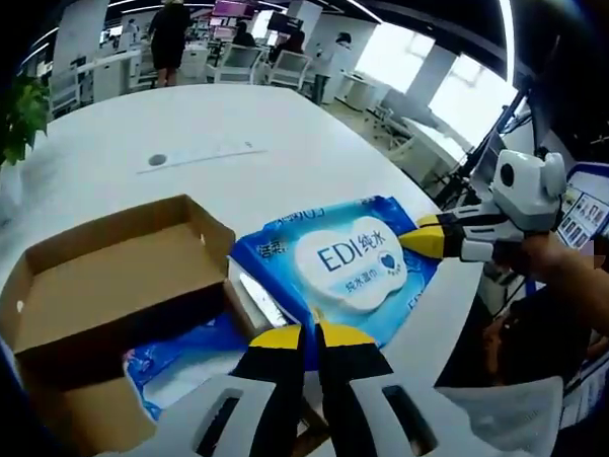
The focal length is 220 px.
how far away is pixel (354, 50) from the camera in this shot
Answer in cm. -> 397.3 centimetres.
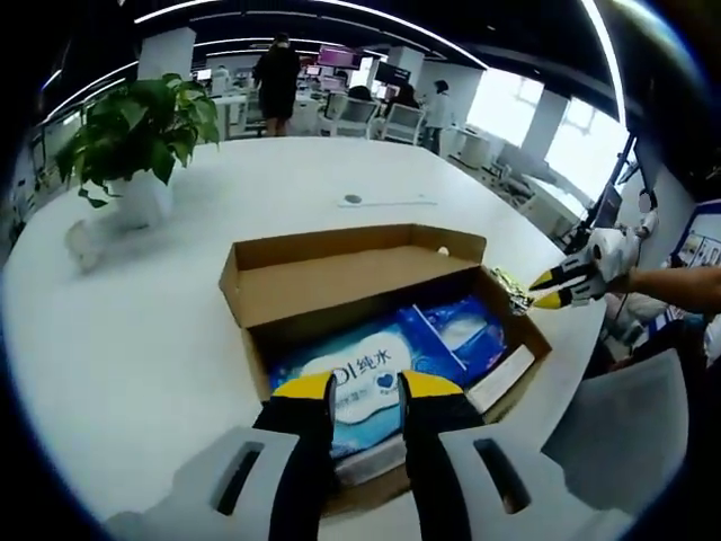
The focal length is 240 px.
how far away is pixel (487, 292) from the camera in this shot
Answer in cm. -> 29.0 centimetres.
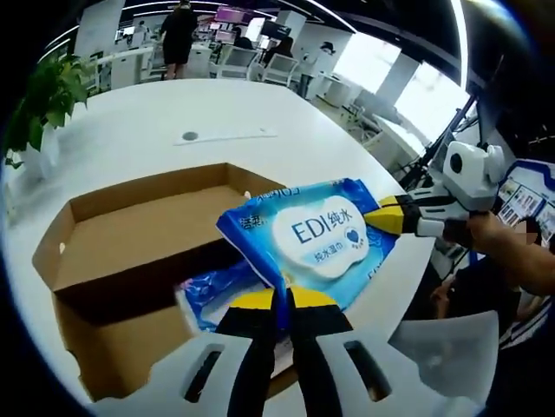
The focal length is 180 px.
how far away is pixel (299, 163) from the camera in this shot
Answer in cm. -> 46.3 centimetres.
